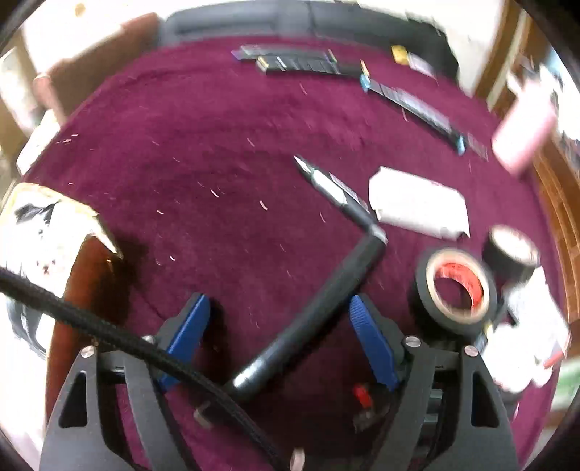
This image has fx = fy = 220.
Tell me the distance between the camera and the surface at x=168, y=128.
19.6 centimetres

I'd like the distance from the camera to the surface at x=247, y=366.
9.8 centimetres

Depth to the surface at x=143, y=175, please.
16.7 centimetres

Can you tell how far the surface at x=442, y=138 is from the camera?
19.8 centimetres

